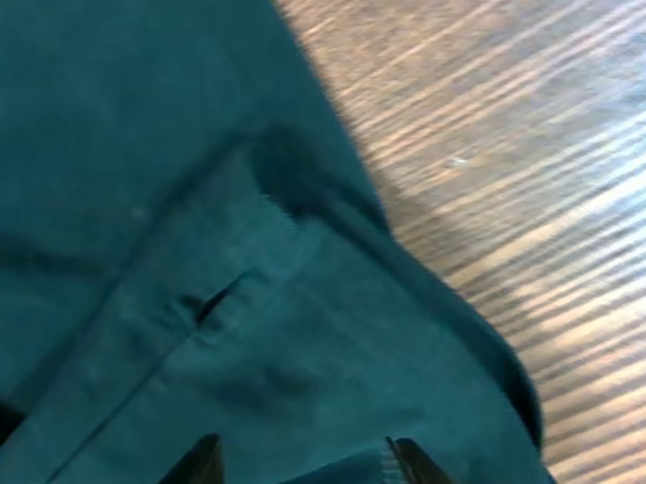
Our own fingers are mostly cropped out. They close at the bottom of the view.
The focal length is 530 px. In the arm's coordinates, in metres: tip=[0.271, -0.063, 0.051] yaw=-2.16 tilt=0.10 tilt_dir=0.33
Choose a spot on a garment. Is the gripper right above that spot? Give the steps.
Garment: at (112, 278)
Going straight down, the gripper lands at: (332, 313)
Offset right in the image ≈ -0.067 m
Offset up in the image ≈ 0.006 m
Image right, in the arm's axes = (cos(yaw), sin(yaw)) = (cos(-2.16), sin(-2.16)) = (-0.556, -0.831)
Image up, in the arm's axes = (-sin(yaw), cos(yaw)) = (0.831, -0.556)
Move = offset right * image right + offset up * image up = -0.067 * (-0.556, -0.831) + 0.006 * (0.831, -0.556) = (0.042, 0.052) m
New position = tip + move = (0.271, -0.063) + (0.042, 0.052) = (0.313, -0.011) m
Distance to move = sqrt(0.042^2 + 0.052^2) = 0.067 m
Lined up (within 0.02 m)? 0.067 >= 0.02, so no
